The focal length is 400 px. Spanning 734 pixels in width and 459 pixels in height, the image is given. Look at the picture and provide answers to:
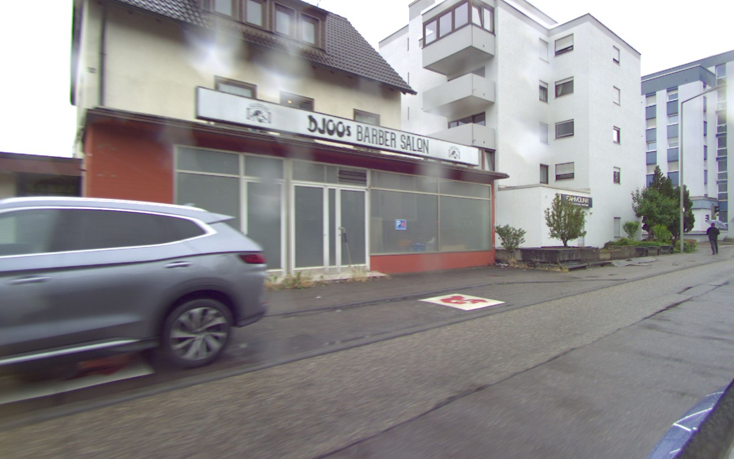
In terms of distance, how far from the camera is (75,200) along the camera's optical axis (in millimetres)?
3685

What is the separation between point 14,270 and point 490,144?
2303 centimetres

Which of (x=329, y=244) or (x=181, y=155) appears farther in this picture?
(x=329, y=244)

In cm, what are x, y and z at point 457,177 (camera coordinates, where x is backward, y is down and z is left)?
(-1376, -175, -315)

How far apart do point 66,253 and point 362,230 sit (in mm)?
8135

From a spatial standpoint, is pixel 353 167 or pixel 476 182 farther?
pixel 476 182

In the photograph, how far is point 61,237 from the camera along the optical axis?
348cm

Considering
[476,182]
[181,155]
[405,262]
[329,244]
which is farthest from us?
[476,182]

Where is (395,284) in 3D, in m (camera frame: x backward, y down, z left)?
(-9.43, 1.25, -0.68)

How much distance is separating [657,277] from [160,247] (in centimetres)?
1342

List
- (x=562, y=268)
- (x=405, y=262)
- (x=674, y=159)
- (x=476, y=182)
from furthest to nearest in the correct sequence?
(x=674, y=159), (x=476, y=182), (x=562, y=268), (x=405, y=262)

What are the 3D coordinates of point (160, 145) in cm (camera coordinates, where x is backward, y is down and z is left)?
(-805, -163, 418)

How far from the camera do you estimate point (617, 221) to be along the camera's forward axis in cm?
2730

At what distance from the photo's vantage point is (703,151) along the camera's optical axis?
45.2 metres

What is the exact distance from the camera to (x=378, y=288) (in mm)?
8782

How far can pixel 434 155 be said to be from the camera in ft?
39.9

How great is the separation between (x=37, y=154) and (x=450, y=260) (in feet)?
37.9

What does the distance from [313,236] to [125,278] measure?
6.67 metres

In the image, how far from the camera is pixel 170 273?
3917 mm

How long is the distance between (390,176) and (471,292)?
14.8 feet

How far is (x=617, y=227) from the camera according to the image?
2743 cm

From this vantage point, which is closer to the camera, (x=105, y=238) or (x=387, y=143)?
(x=105, y=238)

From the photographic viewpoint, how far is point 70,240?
11.5ft
